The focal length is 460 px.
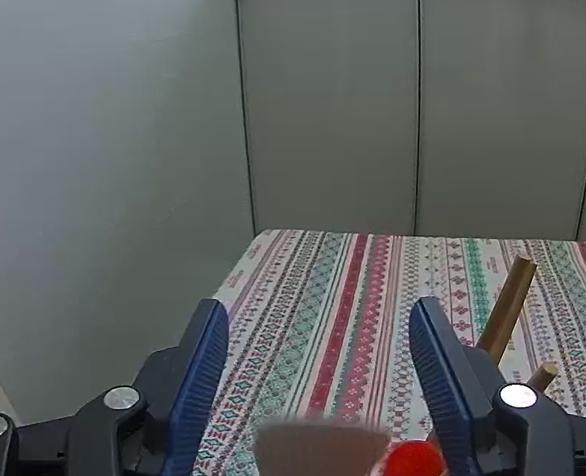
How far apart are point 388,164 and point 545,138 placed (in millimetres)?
362

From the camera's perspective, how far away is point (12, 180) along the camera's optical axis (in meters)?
0.441

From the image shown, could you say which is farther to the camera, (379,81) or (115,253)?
(379,81)

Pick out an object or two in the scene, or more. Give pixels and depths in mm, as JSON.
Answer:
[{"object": "cabinets", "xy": [506, 100], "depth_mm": 876}]

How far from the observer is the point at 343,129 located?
3.302 ft

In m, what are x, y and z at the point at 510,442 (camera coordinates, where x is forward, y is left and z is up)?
(0.069, -0.037, -0.037)

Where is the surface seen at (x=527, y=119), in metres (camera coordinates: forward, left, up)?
(0.881, -0.505, 0.248)

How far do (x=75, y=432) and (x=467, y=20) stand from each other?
38.53 inches

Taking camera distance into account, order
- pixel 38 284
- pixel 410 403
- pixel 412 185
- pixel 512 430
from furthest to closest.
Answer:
pixel 412 185 → pixel 38 284 → pixel 410 403 → pixel 512 430

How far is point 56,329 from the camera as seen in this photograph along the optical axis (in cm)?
52.8

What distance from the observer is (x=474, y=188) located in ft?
3.223

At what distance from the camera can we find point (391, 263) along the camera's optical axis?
1.882 feet

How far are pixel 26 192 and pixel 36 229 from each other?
0.046m

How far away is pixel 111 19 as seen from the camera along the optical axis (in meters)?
0.560

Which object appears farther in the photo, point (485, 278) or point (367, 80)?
point (367, 80)

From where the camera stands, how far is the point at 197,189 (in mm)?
876

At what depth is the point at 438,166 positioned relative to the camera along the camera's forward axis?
984 mm

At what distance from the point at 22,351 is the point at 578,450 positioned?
0.555 meters
